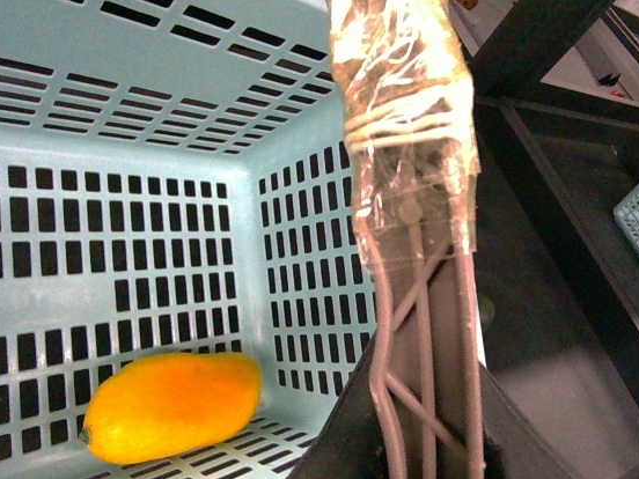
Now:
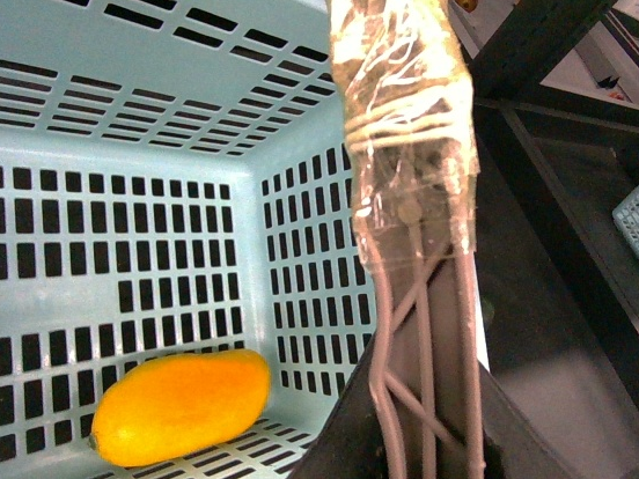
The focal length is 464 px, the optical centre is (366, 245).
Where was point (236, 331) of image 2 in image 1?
[233, 330]
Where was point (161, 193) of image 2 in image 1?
[158, 192]
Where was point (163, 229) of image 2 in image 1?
[160, 228]
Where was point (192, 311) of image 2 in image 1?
[189, 310]
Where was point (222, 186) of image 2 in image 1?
[219, 185]
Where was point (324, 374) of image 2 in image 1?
[321, 373]
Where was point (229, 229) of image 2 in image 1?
[226, 228]
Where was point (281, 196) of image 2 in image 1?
[279, 194]
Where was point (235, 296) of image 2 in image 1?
[232, 295]
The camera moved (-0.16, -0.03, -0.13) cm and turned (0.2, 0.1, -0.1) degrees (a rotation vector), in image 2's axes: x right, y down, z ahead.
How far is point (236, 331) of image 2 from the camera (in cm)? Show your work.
In image 1: (233, 330)
Lens distortion: small
Without the rotation = (233, 330) rotated by (-0.2, -0.1, 0.1) degrees = (232, 331)
Parallax in x = 232 - 236 = -4 px, too small to triangulate
Depth ~ 35.1 cm
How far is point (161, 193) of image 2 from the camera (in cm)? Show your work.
In image 1: (158, 192)
Lens distortion: small
Without the rotation = (158, 192) rotated by (-0.2, -0.1, 0.1) degrees = (157, 193)
Parallax in x = 157 - 161 = -4 px, too small to triangulate
Depth ~ 34.2 cm
